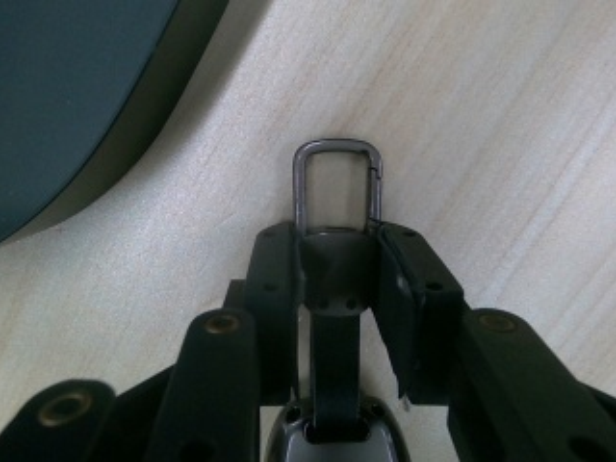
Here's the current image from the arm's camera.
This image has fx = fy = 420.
Prompt: quick q: the desk at [563, 124] under 8 centimetres from the cam? True or false?
Response: false

Prompt: Depth reading at the spot at [403, 52] (cm)? Number only.
Response: 10.0

Prompt: For this image, determine the depth of the key fob at [332, 355]. (Unit: cm) Number only.
Response: 8.8

